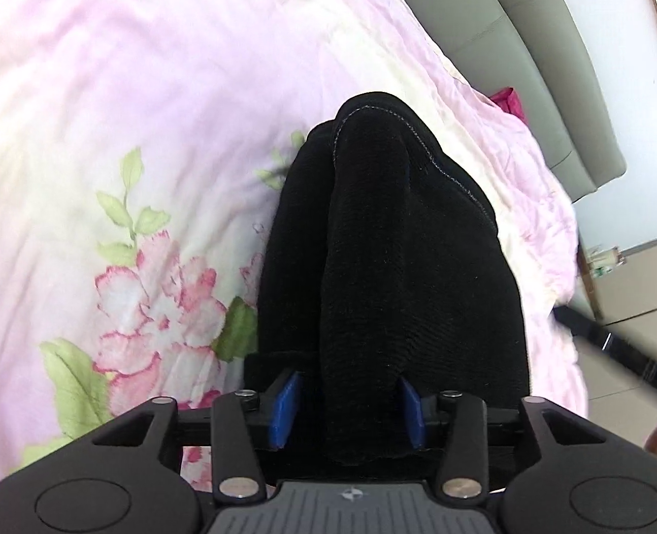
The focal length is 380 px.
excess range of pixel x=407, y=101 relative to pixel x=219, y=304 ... 33.4 cm
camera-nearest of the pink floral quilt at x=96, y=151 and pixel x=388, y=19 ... the pink floral quilt at x=96, y=151
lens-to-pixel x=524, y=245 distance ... 82.2 cm
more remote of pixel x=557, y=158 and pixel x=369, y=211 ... pixel x=557, y=158
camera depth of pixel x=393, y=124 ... 19.1 cm
